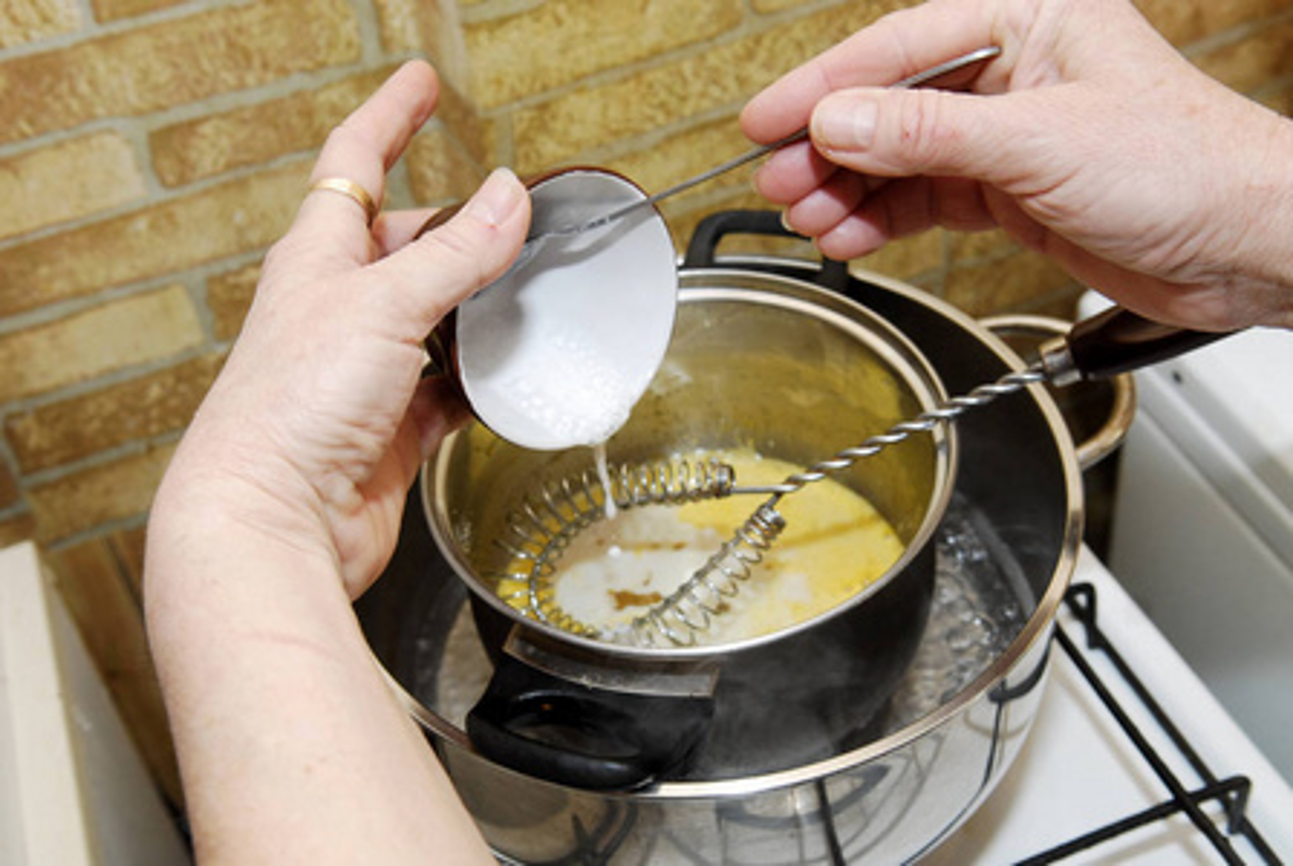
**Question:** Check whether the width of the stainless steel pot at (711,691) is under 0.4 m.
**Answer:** yes

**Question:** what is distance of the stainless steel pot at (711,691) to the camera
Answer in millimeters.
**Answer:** about 565 mm

